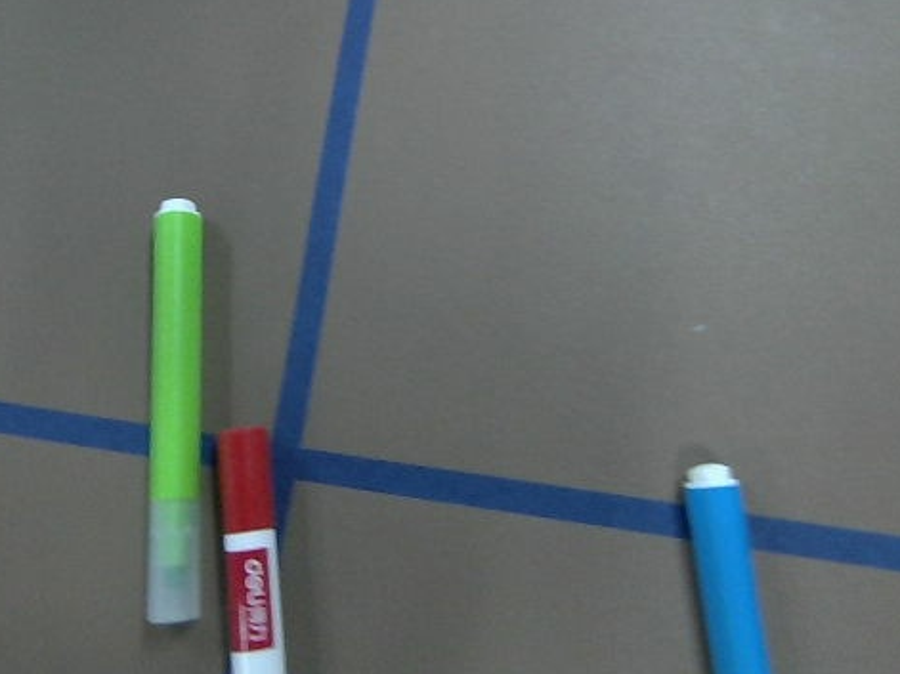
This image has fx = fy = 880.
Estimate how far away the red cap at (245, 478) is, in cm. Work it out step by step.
Actual size ≈ 3.0 cm
Opposite edges: (242, 428), (249, 529)
Apparent size = √((249 - 242)² + (529 - 428)²) = 101 px
Depth = focal length · actual size / apparent size = 880 · 3.0 / 101 = 26.1 cm
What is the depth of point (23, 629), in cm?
27.3
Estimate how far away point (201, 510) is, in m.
0.279
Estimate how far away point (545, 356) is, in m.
0.285
